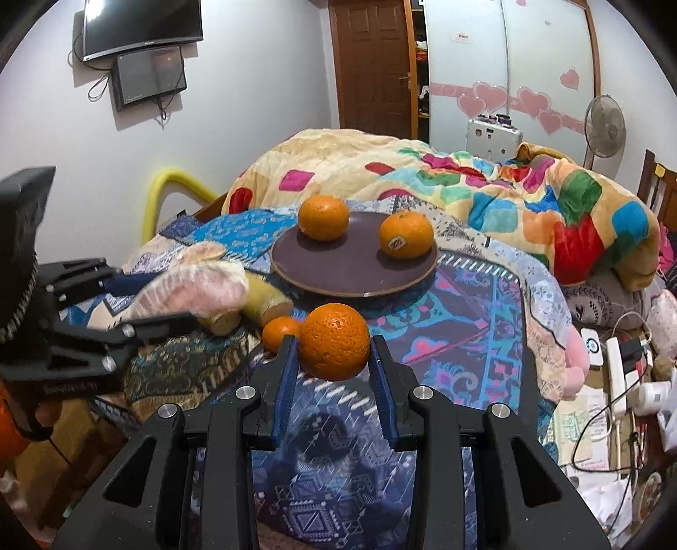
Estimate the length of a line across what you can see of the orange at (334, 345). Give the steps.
True size ≈ 3.5 cm
Edge pixels: (334, 303), (334, 380)
Size in pixels = 380 − 303 = 77 px
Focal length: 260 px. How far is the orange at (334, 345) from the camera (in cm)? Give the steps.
Distance = focal length × true size ÷ size in pixels = 260 × 3.5 ÷ 77 = 11.8 cm
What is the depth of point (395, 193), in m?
0.496
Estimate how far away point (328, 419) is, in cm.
16.2
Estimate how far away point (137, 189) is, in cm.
97.7
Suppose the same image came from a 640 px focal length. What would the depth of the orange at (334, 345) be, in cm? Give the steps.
Distance = focal length × true size ÷ size in pixels = 640 × 3.5 ÷ 77 = 29.1 cm
